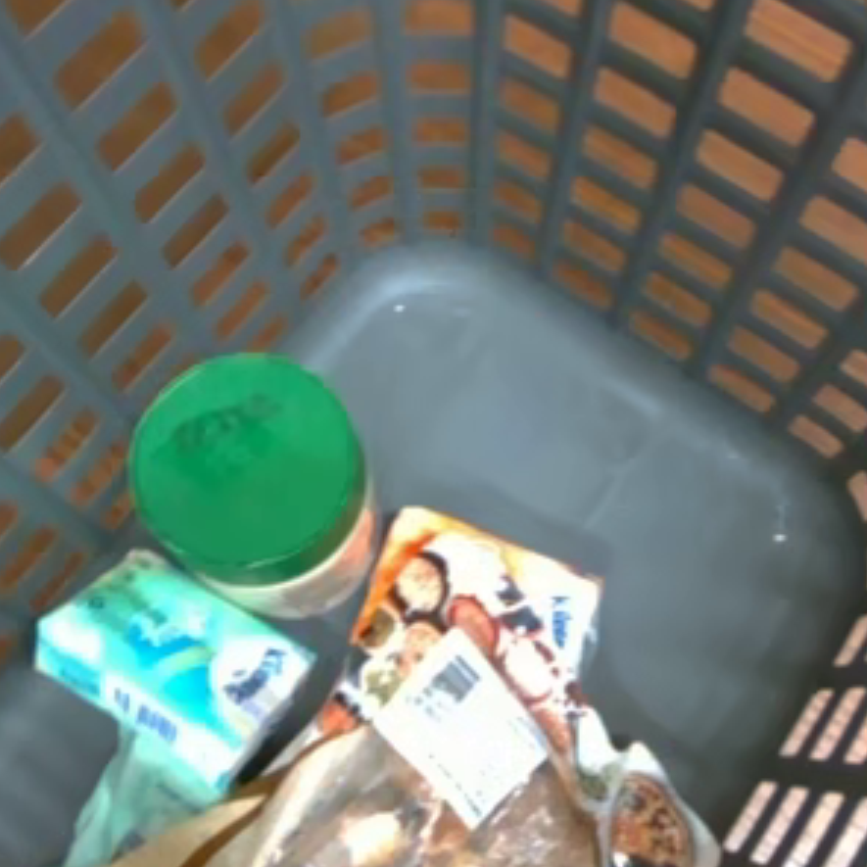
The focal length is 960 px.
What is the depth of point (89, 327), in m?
0.268
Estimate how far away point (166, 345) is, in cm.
30.1
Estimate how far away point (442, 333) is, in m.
0.377
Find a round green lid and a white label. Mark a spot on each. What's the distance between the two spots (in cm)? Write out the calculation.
Round green lid: pixel (242, 448), depth: about 27.7 cm
White label: pixel (459, 727), depth: about 29.1 cm
Gap across the image: about 10.5 cm
Depth gap = 29.1 - 27.7 = 1.4 cm
Total distance = sqrt(gap across the image^2 + depth gap^2) = sqrt(10.5^2 + 1.4^2) = 10.6 cm
